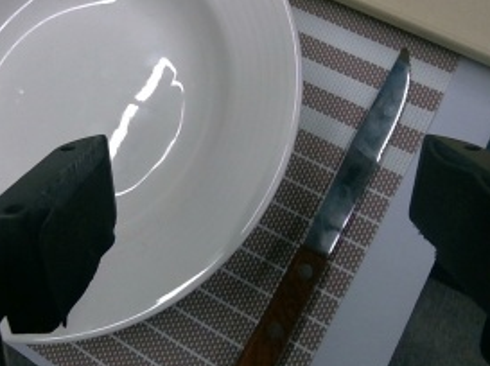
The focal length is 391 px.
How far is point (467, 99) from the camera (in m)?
0.18
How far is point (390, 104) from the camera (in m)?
0.18
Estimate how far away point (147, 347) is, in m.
0.17
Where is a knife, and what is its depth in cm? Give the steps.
Pixel: (331, 226)
Opposite edges: (314, 218), (341, 232)
Size in pixels = √((341 − 314)² + (232 − 218)²) = 30 px
True size ≈ 1.3 cm
Depth = focal length × true size ÷ size in pixels = 391 × 1.3 ÷ 30 = 16.9 cm
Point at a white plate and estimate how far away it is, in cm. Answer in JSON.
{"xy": [70, 119], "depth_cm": 19.3}
